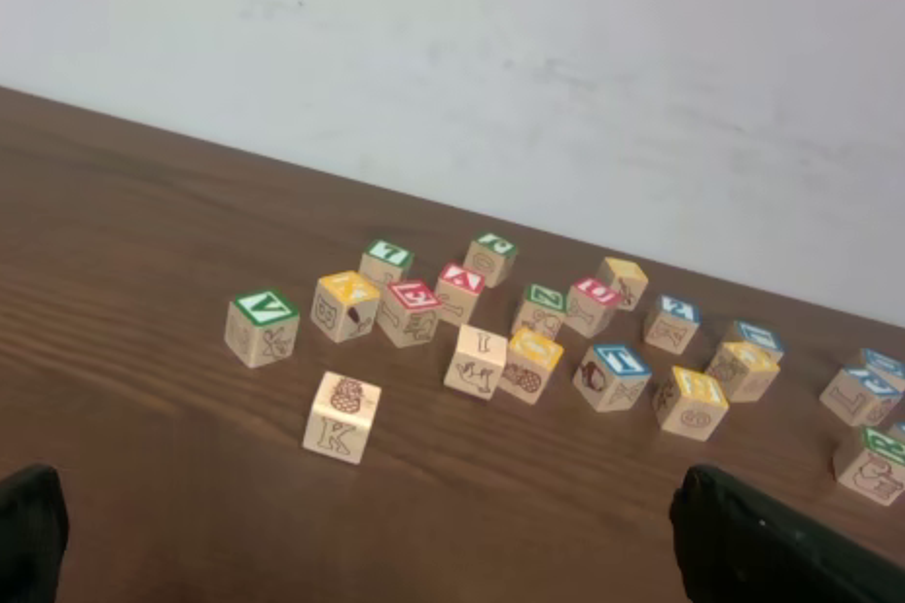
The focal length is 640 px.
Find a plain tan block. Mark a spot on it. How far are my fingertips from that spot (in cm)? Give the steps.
Where the fingertips would meet: at (358, 502), depth ≈ 9.5 cm
Plain tan block: at (479, 362), depth ≈ 36.8 cm
Ahead = object depth - fingertip depth = 36.8 - 9.5 = 27.3 cm
Right of the fingertips ≈ 6.8 cm
Down from the fingertips ≈ 1.5 cm
Total distance = √(ahead² + right² + down²) = √(27.3² + 6.8² + 1.5²) = 28.2 cm
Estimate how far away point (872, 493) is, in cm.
38.3
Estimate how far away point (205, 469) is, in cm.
29.5
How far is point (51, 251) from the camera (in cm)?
40.9
